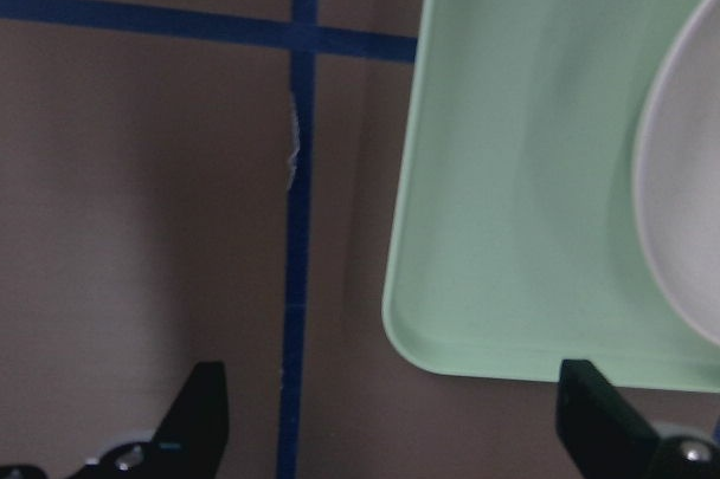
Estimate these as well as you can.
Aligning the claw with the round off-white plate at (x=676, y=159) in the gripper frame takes 130 mm right and 57 mm up.
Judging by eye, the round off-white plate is 244 mm from the camera.
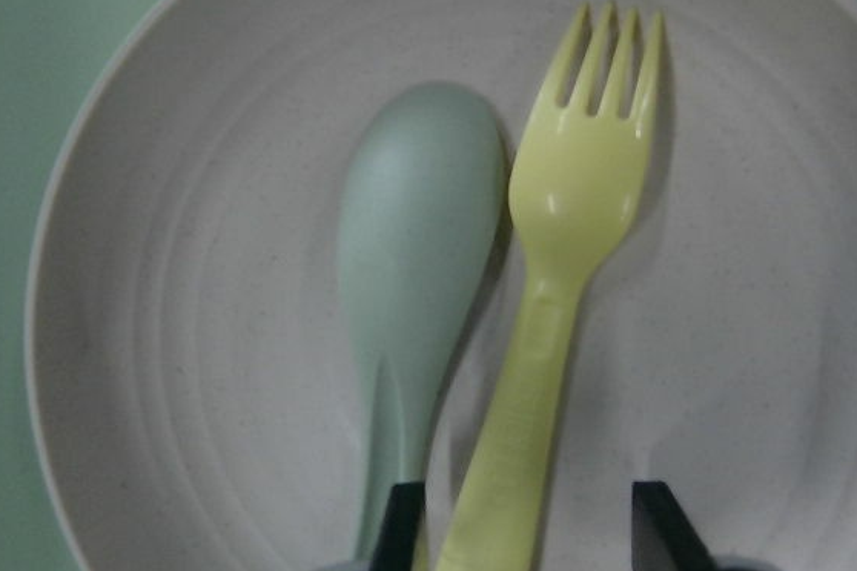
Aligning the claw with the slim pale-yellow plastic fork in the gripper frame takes 10 mm right and 81 mm up.
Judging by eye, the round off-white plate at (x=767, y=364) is 151 mm from the camera.
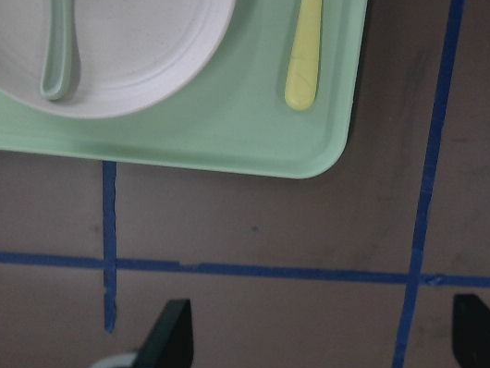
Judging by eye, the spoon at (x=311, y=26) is 296 mm from the camera.
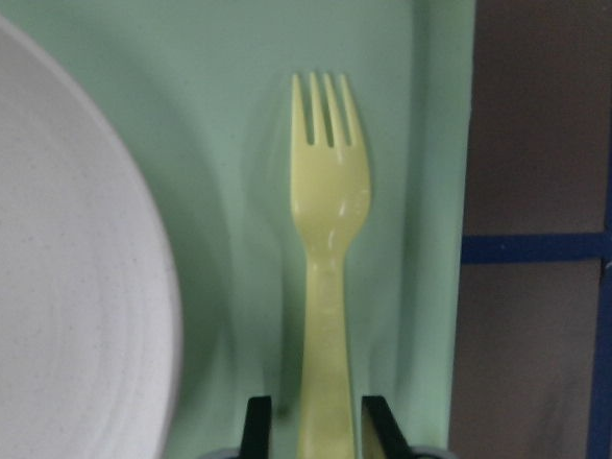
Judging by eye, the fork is 160 mm from the camera.
